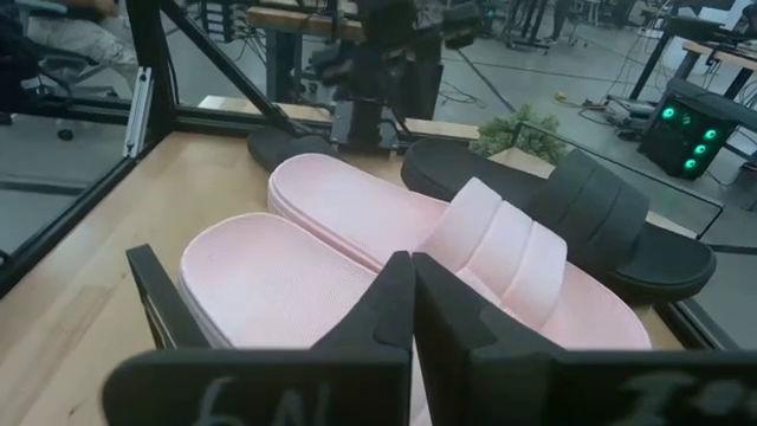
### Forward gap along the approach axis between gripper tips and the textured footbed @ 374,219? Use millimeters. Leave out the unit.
120

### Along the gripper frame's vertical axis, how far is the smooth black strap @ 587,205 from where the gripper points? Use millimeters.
33 down

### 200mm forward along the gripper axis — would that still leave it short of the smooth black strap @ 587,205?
No

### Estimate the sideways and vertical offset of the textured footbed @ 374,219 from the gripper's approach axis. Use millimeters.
12 left, 31 down

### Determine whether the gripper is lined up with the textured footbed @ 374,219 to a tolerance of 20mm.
No

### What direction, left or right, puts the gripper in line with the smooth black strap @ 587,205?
right

